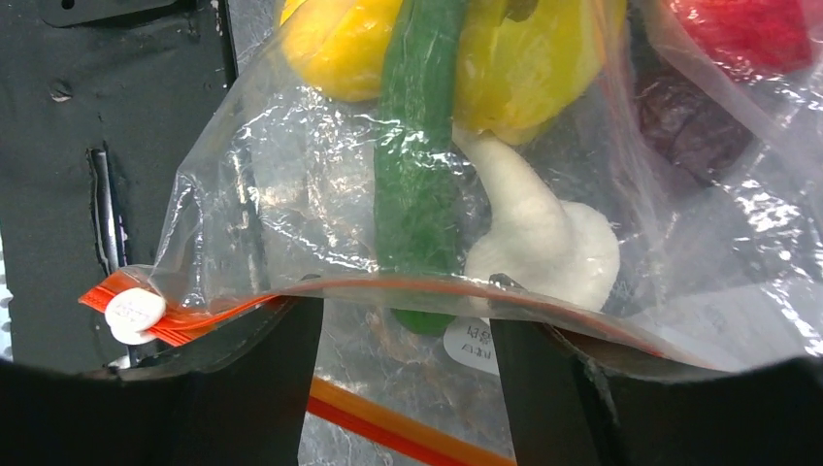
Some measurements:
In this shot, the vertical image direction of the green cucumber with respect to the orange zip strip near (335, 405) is up.
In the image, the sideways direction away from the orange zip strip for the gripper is right.
